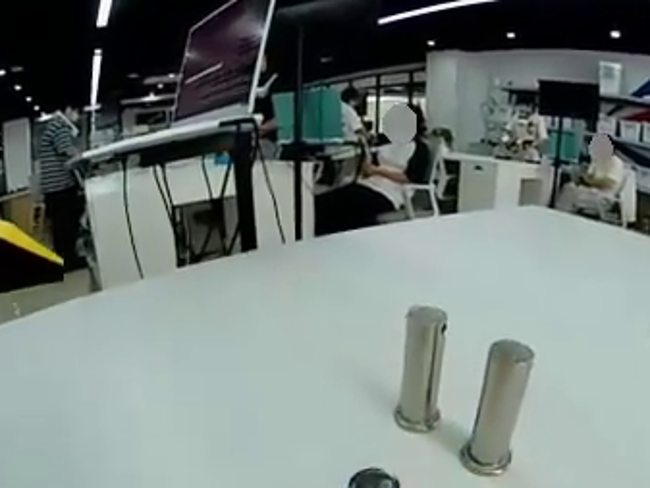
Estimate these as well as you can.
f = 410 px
Q1. Does the spot at column 249, row 379 or the spot at column 581, row 429 sit farther from the camera?
A1. The spot at column 249, row 379.

Q2. Determine the distance from the spot at column 317, row 375 to the spot at column 581, row 429. [cm]
A2. 16.7 cm.

Q3. What's the distance between the spot at column 58, row 336 and the spot at column 529, row 197 in cm?
A3. 381.9 cm.

Q4. The spot at column 529, row 197 — depth in cm?
A4. 344.7 cm.

